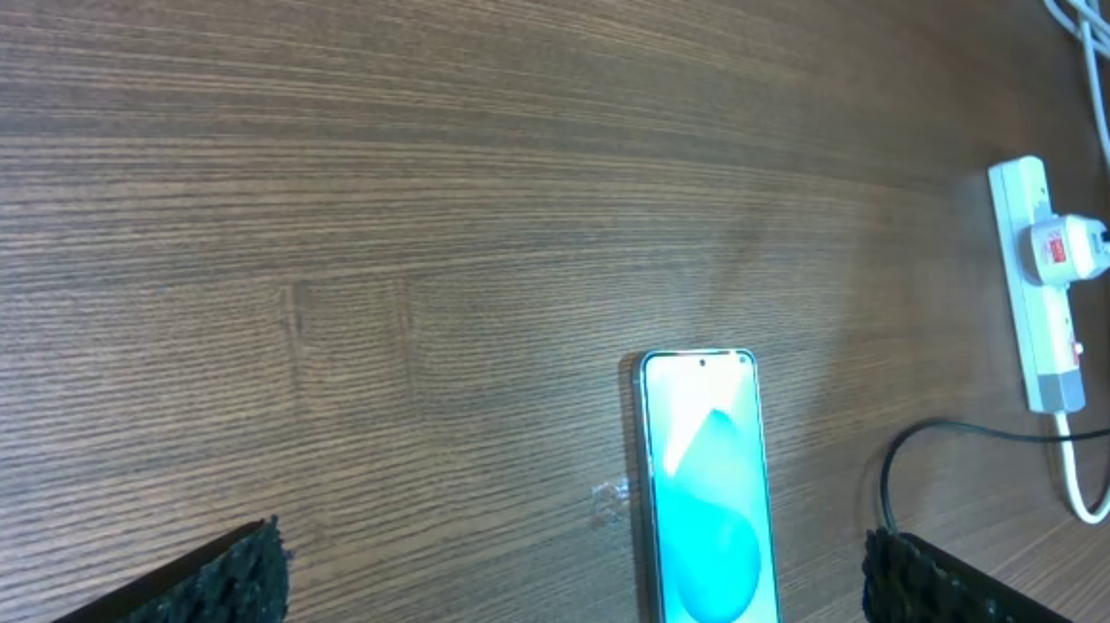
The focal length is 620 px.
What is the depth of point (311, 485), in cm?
19.2
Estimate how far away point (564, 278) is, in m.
0.26
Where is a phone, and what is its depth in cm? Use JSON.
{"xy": [712, 576], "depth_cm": 26.6}
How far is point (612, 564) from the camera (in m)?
0.25
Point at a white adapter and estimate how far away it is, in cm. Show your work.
Location: (1053, 244)
Opposite edges: (1041, 162), (1082, 407)
Size in the image = √((1082 - 1041)² + (407 - 162)²) = 248 px
True size ≈ 19.6 cm
Distance = focal length · true size / size in the image = 620 · 19.6 / 248 = 49.0 cm
